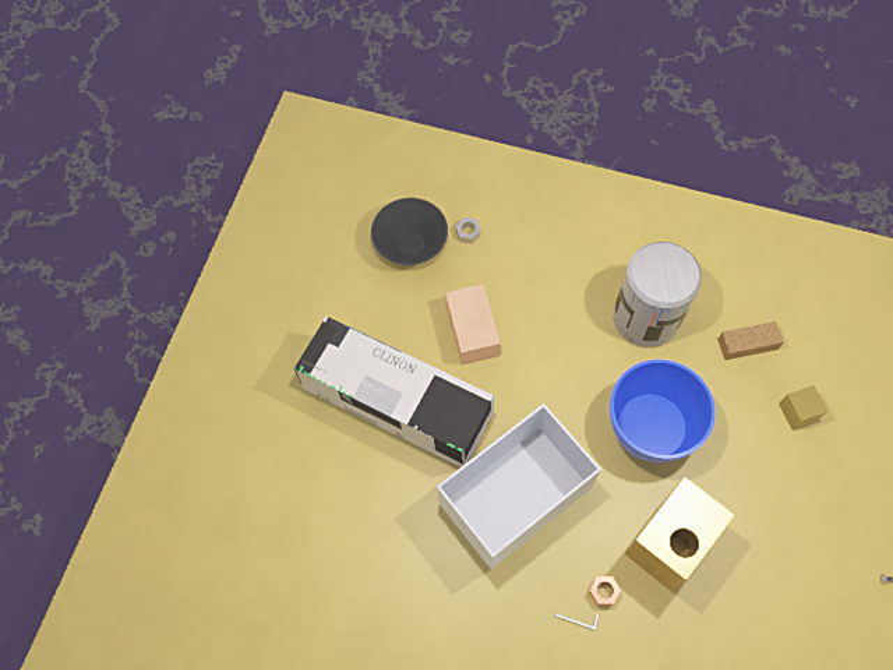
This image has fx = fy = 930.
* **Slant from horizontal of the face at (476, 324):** 0 deg
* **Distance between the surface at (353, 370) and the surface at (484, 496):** 18 cm
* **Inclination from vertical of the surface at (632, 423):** 90 deg
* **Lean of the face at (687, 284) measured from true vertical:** 89 deg
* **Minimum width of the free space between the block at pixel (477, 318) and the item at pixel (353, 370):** 4 cm
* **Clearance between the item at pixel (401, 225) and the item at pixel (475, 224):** 2 cm
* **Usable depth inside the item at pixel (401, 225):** 3 cm
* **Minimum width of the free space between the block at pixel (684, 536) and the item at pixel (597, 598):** 3 cm
